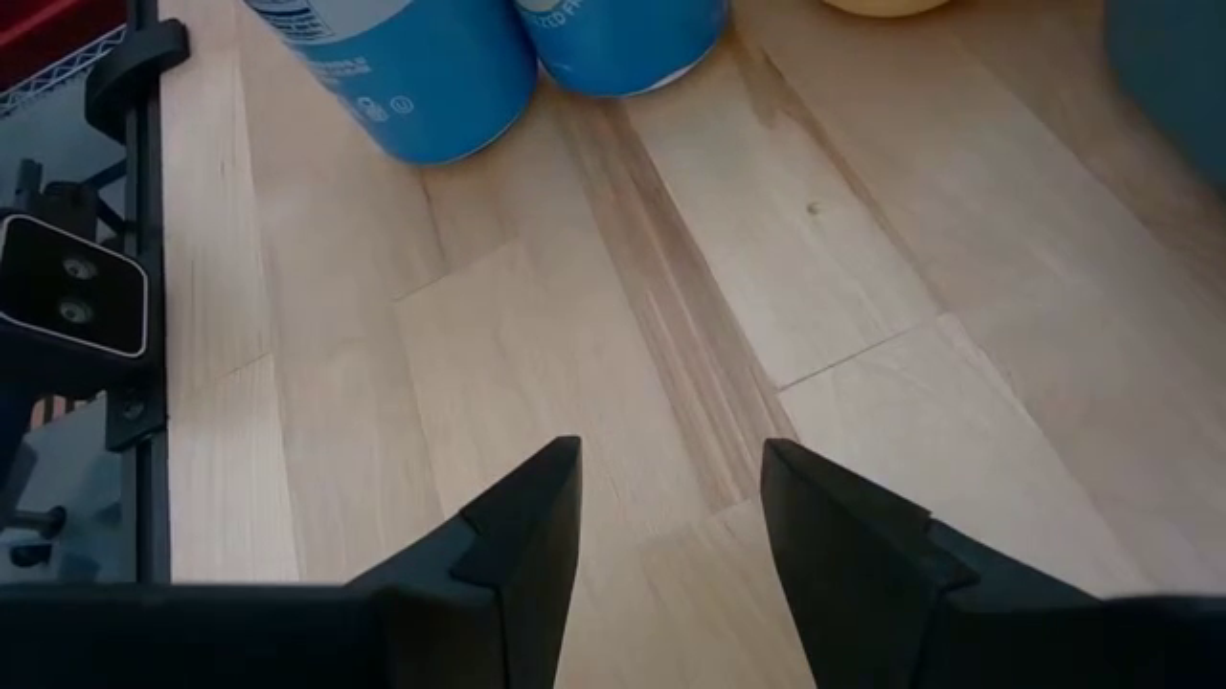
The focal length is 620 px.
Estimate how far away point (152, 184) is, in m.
0.260
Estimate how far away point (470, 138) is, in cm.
19.8
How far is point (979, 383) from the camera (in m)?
0.141
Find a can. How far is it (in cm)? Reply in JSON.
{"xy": [619, 46], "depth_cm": 17.8}
